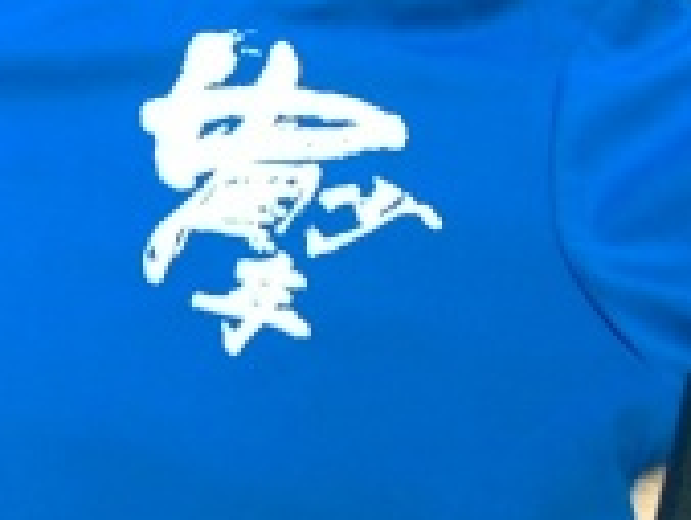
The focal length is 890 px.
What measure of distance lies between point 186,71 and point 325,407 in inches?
4.21

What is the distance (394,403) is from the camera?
7.09 inches

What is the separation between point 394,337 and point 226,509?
0.051 meters

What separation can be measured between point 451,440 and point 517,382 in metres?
0.019

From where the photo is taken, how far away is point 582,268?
20.5 centimetres

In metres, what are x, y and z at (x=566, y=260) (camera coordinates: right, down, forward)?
(0.046, 0.001, 0.207)

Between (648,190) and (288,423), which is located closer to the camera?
(288,423)

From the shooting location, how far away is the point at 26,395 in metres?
0.175

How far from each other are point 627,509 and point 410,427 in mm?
40

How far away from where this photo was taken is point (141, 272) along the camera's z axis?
196 millimetres

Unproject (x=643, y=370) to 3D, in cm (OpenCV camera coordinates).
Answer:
(5.7, 2.2, 19.1)

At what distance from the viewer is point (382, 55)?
0.246 metres

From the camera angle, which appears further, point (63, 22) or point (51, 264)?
point (63, 22)

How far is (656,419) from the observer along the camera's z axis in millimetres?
183

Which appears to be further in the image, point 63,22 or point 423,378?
point 63,22

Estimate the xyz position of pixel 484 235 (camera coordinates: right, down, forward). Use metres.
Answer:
(0.029, -0.005, 0.209)

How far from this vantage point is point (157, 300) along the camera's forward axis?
192mm

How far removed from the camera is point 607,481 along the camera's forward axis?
0.569ft

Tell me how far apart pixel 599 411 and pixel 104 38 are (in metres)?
0.160

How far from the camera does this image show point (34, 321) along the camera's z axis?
0.611ft

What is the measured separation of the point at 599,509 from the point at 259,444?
62mm
